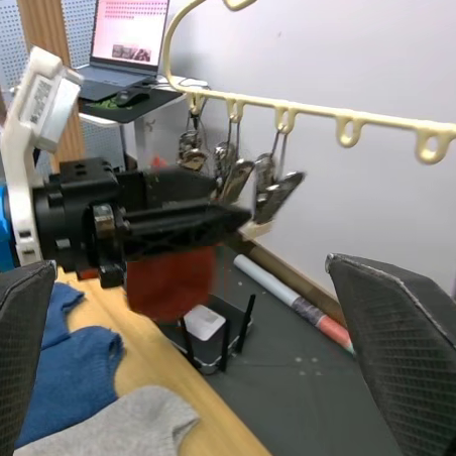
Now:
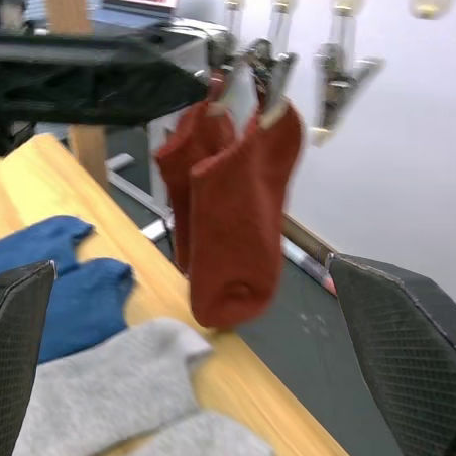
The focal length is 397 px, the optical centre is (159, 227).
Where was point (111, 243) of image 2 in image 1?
[102, 311]
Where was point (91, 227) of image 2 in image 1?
[81, 294]
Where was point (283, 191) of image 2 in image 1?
moved
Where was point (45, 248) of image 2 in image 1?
hidden
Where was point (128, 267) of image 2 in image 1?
[117, 335]
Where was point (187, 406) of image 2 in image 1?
out of view
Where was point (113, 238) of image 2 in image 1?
[104, 307]
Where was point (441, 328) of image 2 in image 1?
on the gripper
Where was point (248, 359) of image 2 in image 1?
[233, 427]
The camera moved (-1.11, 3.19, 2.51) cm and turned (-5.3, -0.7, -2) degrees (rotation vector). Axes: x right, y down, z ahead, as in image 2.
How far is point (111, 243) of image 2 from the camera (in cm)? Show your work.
In image 1: (102, 311)
Lens distortion: small
Corrected for the turn = (102, 311) rotated by (5.3, 0.7, 2) degrees = (106, 271)
Parallax in y = 271 - 243 = 28 px
Pixels from centre = 271 - 227 = 44 px
Depth = (focal length * move down - pixels from centre * move ahead) / parallax = (397 * 3.19 - 44 * 2.51) / 28 = (1266.43 - 110.44) / 28 = 1155.99 / 28 = 41.3 cm
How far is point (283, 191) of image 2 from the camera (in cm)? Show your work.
In image 1: it moved, so can't triangulate
Estimated depth: about 29.0 cm
